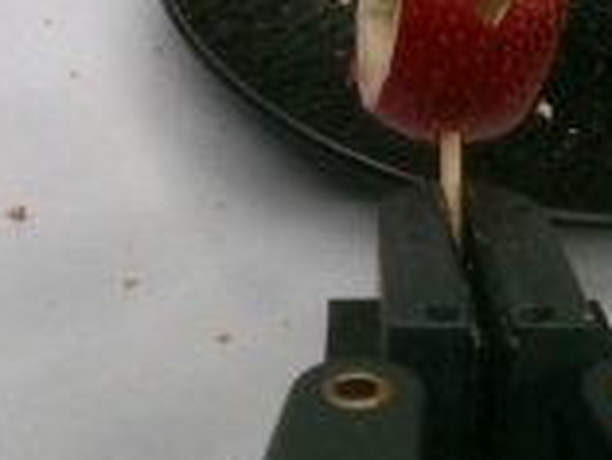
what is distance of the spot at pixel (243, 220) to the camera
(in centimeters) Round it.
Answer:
about 19 centimeters
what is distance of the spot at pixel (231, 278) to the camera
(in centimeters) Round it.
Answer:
about 18 centimeters
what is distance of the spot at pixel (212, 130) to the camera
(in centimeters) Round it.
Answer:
about 21 centimeters
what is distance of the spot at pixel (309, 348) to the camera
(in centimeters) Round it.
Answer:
about 17 centimeters
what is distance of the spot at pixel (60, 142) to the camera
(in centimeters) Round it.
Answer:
about 21 centimeters
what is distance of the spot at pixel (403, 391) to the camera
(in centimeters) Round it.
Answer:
about 7 centimeters
